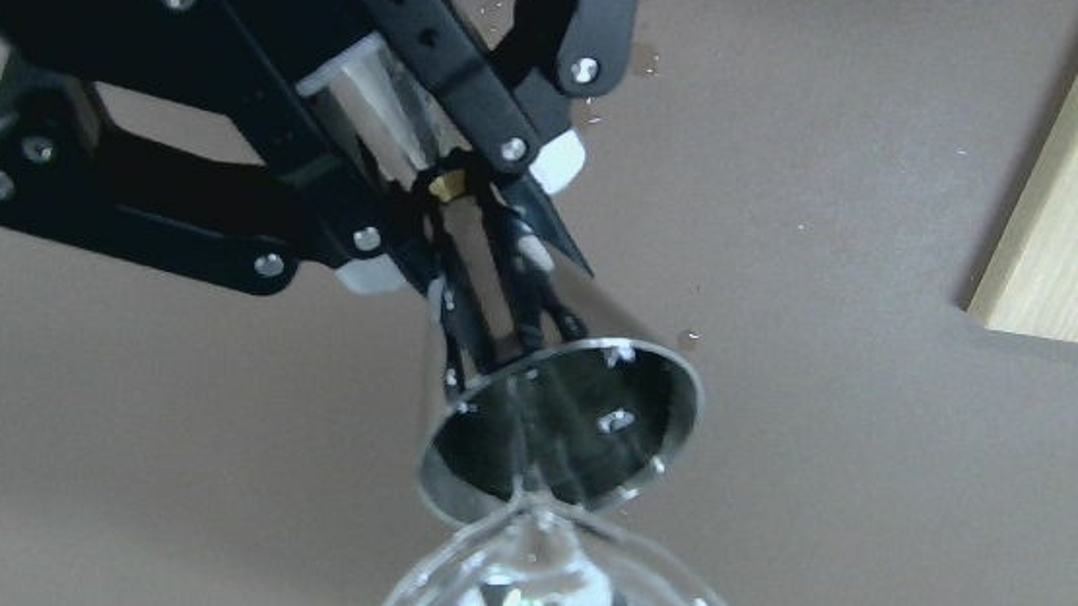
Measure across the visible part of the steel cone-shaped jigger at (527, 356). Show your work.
Real size ≈ 4.3 cm
Endpoints: (428, 351), (688, 365)
Apparent size = √((688 - 428)² + (365 - 351)²) = 260 px
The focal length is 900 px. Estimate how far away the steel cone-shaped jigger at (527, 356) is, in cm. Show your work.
Distance from the camera = focal length · real size / apparent size = 900 · 4.3 / 260 = 14.9 cm
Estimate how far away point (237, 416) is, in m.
0.450
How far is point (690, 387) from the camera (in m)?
0.145
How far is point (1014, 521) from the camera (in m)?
0.512
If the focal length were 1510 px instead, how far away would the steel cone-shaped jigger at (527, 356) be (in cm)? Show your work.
Distance from the camera = focal length · real size / apparent size = 1510 · 4.3 / 260 = 25.0 cm
